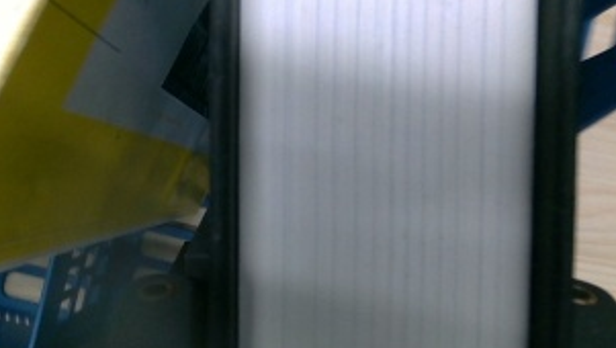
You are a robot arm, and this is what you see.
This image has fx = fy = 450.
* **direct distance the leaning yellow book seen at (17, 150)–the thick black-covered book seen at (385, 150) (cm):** 7.0
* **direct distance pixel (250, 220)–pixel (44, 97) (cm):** 5.2
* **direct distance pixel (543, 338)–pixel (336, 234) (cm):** 3.0
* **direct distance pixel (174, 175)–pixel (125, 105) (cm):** 8.3
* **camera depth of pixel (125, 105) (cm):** 11.8
